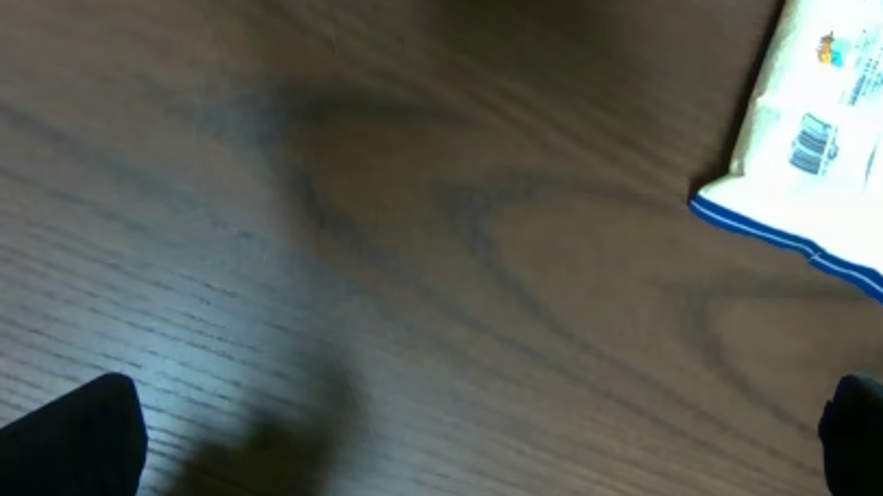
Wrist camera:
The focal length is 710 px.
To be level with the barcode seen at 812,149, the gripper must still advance 19.8 cm.
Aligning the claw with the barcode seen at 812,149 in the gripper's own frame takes 14.1 cm to the right and 5.0 cm down.
